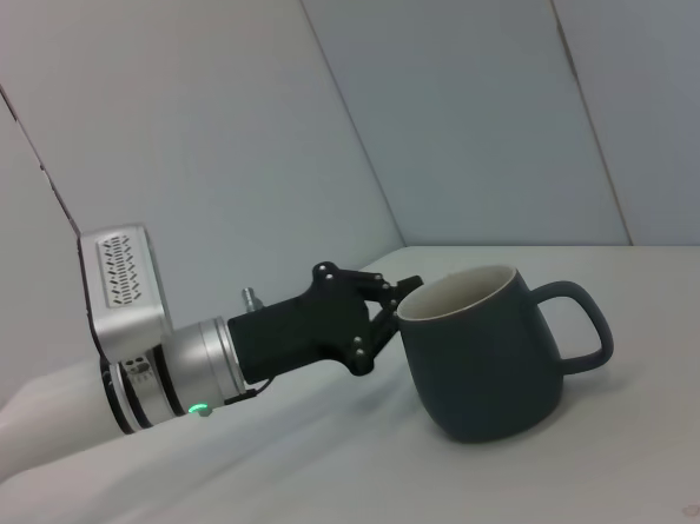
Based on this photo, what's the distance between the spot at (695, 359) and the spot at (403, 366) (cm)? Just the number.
23.2

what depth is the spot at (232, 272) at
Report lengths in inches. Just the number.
34.7

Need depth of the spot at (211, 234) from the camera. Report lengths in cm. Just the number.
86.6

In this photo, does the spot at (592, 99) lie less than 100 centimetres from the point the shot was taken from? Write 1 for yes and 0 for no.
1

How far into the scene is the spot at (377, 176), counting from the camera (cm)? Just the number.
95.2

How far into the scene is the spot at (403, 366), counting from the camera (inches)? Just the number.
23.2

